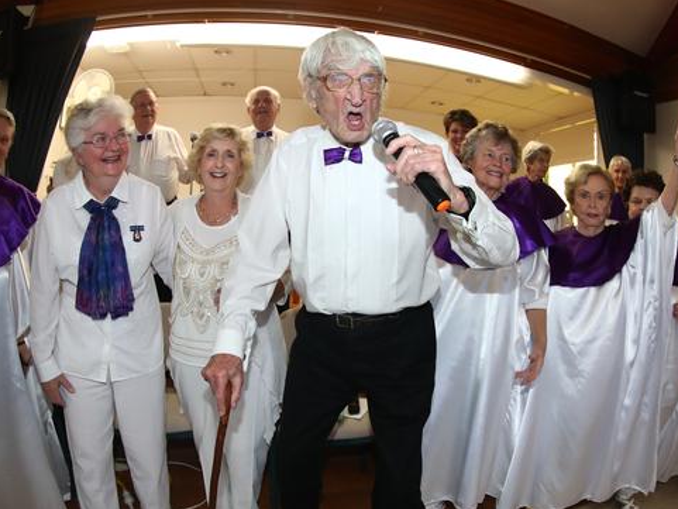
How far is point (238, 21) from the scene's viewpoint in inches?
172

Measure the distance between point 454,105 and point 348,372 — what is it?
788 centimetres

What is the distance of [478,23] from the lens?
494cm

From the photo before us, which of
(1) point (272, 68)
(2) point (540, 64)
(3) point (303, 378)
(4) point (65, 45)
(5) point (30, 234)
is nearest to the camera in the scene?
(3) point (303, 378)

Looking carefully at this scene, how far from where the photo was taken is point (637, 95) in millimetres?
5990

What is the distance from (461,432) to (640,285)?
3.84 feet

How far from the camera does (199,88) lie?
7.68 meters

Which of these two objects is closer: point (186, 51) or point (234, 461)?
point (234, 461)

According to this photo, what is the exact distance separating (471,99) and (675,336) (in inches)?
244

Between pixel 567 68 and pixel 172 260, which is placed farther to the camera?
pixel 567 68

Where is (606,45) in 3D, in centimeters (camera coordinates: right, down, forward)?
(323, -251, 583)

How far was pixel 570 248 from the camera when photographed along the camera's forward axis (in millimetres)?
2439

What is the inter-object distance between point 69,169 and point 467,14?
3.95 meters

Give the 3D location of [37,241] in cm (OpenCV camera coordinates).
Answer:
(-111, -5, 177)

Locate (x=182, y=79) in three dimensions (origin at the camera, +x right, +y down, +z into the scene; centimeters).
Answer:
(-235, -262, 723)

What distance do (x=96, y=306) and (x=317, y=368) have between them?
0.87 metres

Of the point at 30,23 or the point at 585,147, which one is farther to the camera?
the point at 585,147

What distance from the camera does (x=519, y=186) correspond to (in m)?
3.47

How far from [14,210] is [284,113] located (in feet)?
22.8

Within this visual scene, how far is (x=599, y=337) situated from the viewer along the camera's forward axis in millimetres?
2381

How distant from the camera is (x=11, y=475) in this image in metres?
2.10

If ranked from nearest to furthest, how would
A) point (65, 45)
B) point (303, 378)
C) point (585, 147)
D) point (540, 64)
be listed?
point (303, 378) < point (65, 45) < point (540, 64) < point (585, 147)

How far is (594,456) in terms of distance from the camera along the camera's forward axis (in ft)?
7.97
